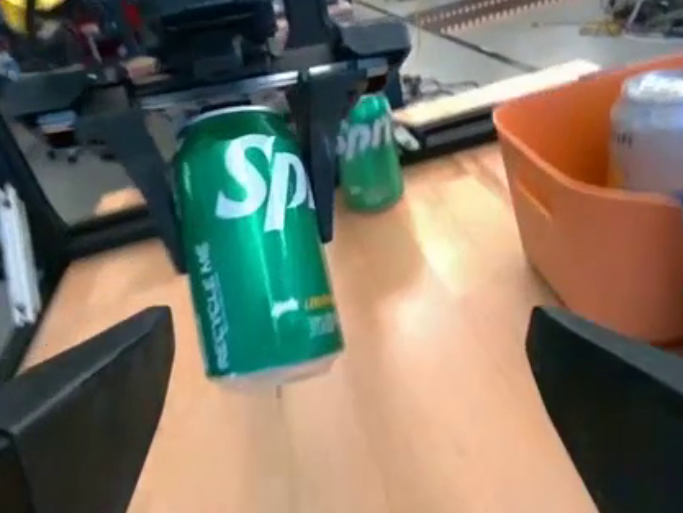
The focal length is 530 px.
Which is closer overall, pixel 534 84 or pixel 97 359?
pixel 97 359

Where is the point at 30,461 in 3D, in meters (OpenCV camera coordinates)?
(-0.036, 0.024, 0.060)

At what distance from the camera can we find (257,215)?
0.223 metres

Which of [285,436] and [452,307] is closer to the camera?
[285,436]

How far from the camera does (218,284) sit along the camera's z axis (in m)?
0.222

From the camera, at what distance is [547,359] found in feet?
0.358

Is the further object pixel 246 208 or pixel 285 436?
pixel 285 436

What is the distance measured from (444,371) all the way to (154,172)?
23.1cm

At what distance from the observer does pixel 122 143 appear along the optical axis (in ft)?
0.726

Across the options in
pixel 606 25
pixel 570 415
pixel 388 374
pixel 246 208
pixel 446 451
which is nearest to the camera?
pixel 570 415

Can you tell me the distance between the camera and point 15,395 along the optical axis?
2.63 inches

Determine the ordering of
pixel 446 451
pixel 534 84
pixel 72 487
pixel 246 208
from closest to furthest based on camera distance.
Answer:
pixel 72 487, pixel 246 208, pixel 446 451, pixel 534 84

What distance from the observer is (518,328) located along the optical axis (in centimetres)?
38.2

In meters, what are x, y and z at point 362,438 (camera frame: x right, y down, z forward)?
(0.013, 0.112, 0.331)

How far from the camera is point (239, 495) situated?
0.314m

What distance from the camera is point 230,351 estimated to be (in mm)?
219

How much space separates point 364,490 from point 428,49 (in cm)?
398.3

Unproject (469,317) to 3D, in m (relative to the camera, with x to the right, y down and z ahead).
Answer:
(0.094, 0.045, 0.403)

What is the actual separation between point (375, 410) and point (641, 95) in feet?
0.878

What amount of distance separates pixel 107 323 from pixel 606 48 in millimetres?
3440

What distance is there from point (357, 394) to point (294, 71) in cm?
21.7

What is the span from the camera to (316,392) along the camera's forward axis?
370mm

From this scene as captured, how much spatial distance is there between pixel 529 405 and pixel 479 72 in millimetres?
3264
